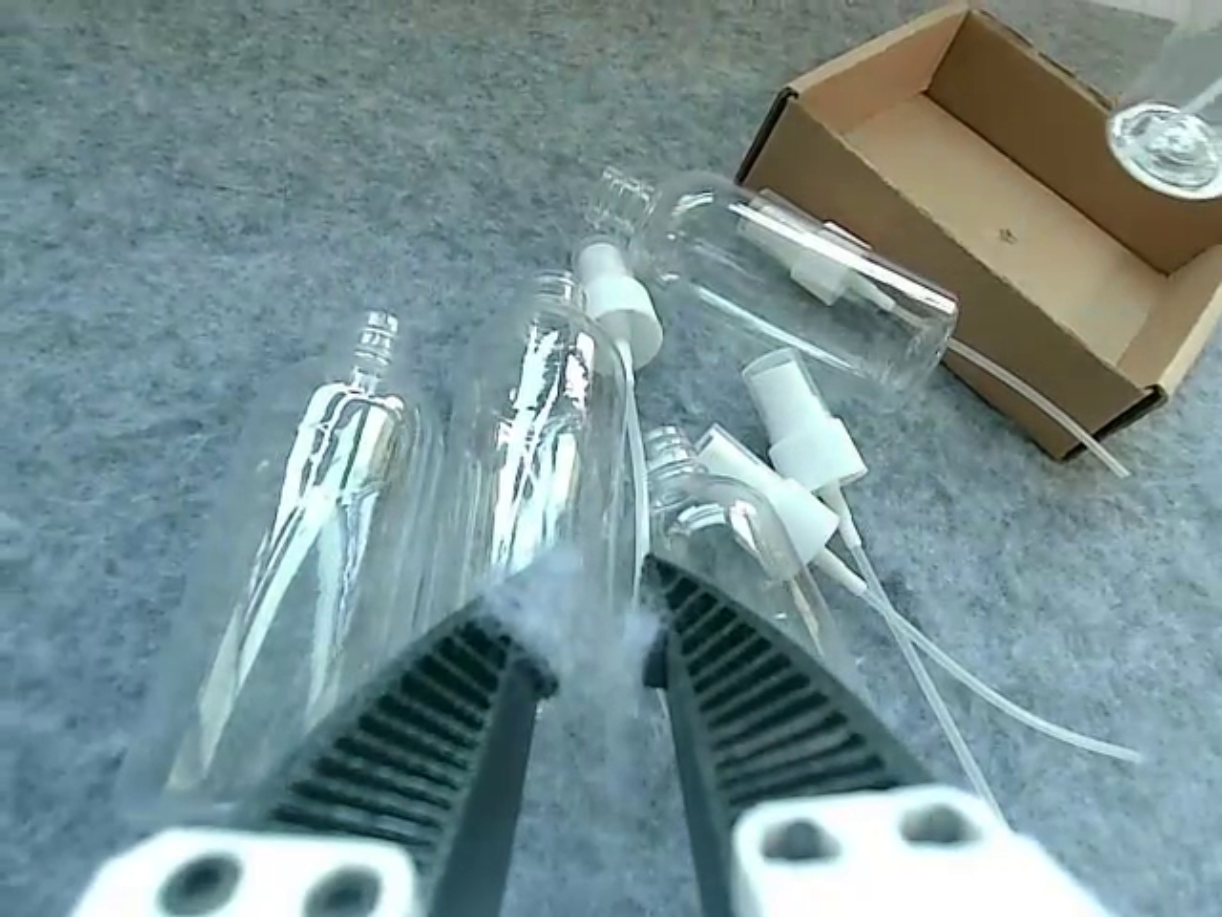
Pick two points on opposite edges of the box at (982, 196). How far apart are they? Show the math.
Physical size ~ 15.3 cm
Endpoints: (828, 64), (1187, 372)
Apparent size = sqrt((1187 - 828)**2 + (372 - 64)**2) = 473 px
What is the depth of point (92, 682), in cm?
16.7
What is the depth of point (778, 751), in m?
0.090
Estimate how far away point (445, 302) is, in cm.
24.5
